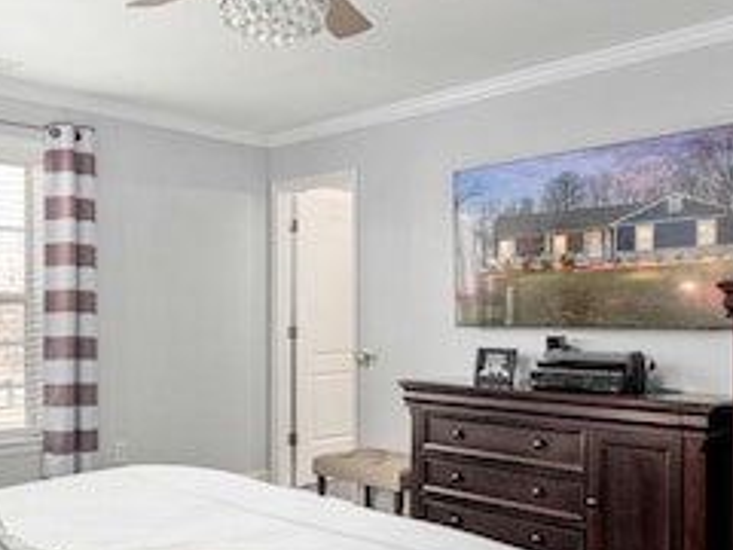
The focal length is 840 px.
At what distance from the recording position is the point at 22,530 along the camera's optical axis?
77.8 inches

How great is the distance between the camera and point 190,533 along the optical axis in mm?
1954

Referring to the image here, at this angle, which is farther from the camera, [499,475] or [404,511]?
[404,511]

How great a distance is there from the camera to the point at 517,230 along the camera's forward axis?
427cm

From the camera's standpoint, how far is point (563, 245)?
13.3 ft

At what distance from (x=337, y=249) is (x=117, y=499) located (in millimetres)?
3867

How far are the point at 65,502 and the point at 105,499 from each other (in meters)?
0.10

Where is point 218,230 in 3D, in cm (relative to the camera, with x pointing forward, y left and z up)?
(539, 95, 27)

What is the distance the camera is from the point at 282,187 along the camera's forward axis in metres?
5.61

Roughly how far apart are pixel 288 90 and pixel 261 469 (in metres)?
2.50

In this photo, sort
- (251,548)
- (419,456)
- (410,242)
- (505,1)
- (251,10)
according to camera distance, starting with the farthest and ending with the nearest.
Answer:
(410,242), (419,456), (505,1), (251,10), (251,548)

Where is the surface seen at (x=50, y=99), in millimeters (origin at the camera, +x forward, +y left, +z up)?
(4622, 1714, 935)

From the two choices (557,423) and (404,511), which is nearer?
(557,423)

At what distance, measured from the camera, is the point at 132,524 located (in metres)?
2.04

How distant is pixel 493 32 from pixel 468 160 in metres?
0.98

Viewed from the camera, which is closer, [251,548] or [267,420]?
[251,548]

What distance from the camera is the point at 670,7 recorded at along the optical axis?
3.47 metres

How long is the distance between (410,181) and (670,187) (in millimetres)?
1588

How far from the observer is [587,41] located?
3874mm

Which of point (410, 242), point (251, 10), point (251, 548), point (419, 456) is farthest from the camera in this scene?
point (410, 242)

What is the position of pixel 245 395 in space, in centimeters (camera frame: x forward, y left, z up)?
(548, 80, -81)

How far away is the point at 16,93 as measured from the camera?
4.50 m

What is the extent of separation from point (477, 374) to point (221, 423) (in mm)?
1947
